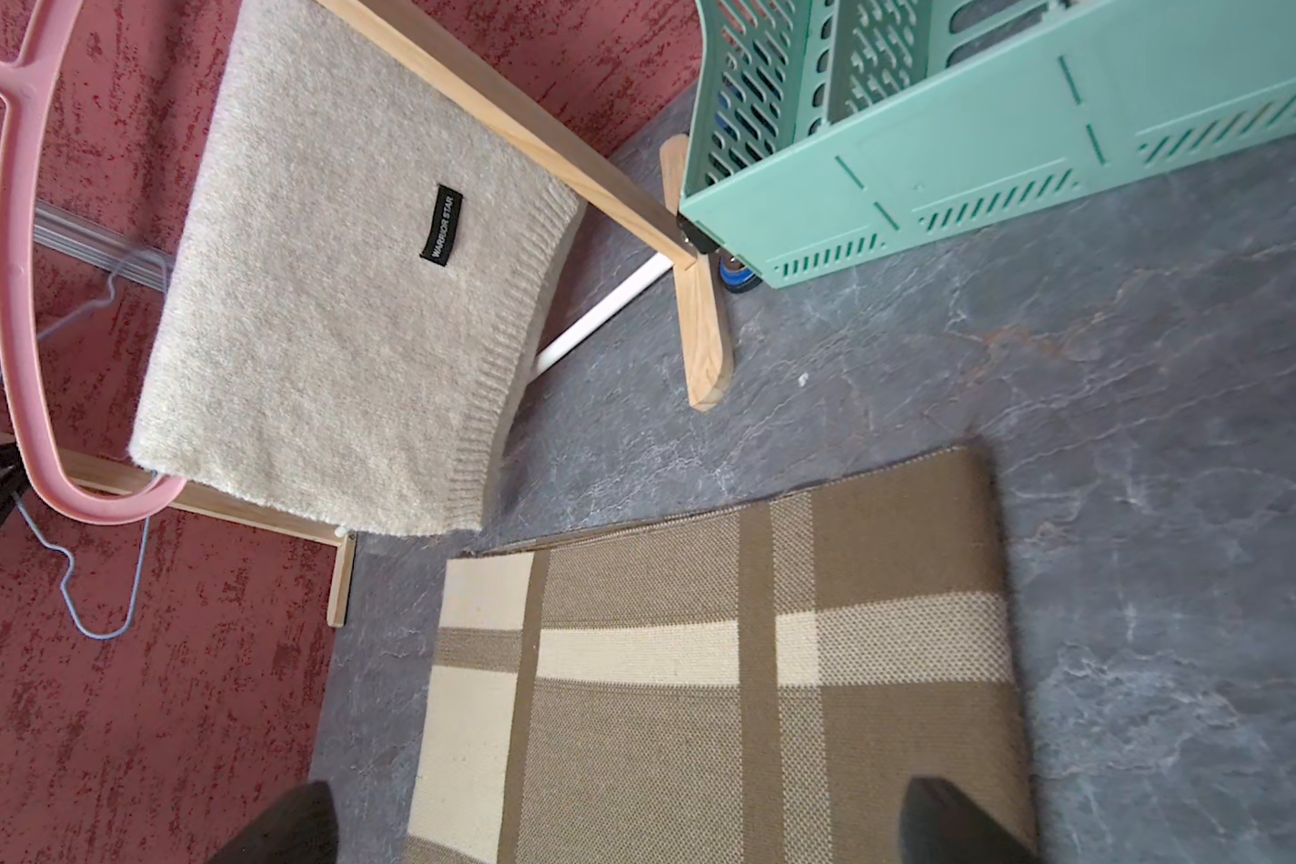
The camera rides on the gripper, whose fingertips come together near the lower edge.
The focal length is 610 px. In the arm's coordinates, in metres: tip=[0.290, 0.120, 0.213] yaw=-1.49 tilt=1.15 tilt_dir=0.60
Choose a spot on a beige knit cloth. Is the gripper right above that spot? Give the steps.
Beige knit cloth: at (332, 294)
Where the gripper would land: (1040, 808)
Error right in the picture ≈ -0.267 m
Error up in the picture ≈ 0.266 m
Picture right, in the arm's axes = (cos(yaw), sin(yaw)) = (cos(-1.49), sin(-1.49)) = (0.081, -0.997)
Picture up, in the arm's axes = (-sin(yaw), cos(yaw)) = (0.997, 0.081)
Move = error right × picture right + error up × picture up = -0.267 × (0.081, -0.997) + 0.266 × (0.997, 0.081) = (0.244, 0.288) m
New position = tip + move = (0.290, 0.120) + (0.244, 0.288) = (0.534, 0.408) m
Distance to move = √(0.244² + 0.288²) = 0.377 m
Lined up (within 0.02 m)? 0.377 ≥ 0.02, so no
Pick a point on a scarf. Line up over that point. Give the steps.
Scarf: at (730, 738)
Where the gripper would land: (1040, 808)
Error right in the picture ≈ -0.125 m
Error up in the picture ≈ 0.026 m
Picture right, in the arm's axes = (cos(yaw), sin(yaw)) = (cos(-1.49), sin(-1.49)) = (0.081, -0.997)
Picture up, in the arm's axes = (-sin(yaw), cos(yaw)) = (0.997, 0.081)
Move = error right × picture right + error up × picture up = -0.125 × (0.081, -0.997) + 0.026 × (0.997, 0.081) = (0.016, 0.127) m
New position = tip + move = (0.290, 0.120) + (0.016, 0.127) = (0.306, 0.247) m
Distance to move = √(0.016² + 0.127²) = 0.128 m
Already lined up (within 0.02 m)? 0.128 ≥ 0.02, so no
